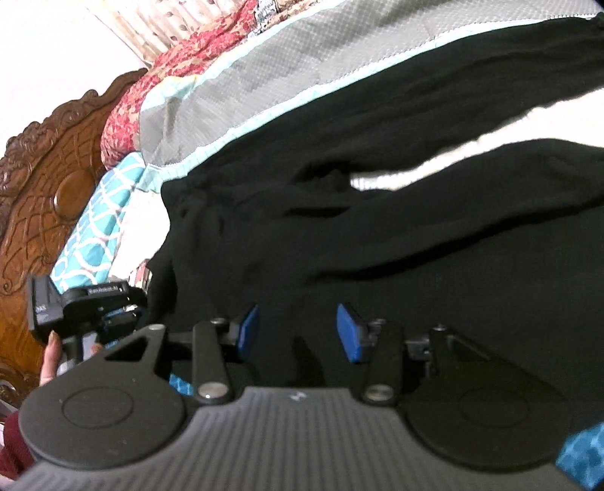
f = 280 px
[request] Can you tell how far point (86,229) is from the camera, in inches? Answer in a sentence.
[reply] Point (86,229) appears at a camera distance of 26.3 inches.
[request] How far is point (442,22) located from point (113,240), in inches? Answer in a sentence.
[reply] In the real scene, point (442,22) and point (113,240) are separated by 35.4 inches, point to point.
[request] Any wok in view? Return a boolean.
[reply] False
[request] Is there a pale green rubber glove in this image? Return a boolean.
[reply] False
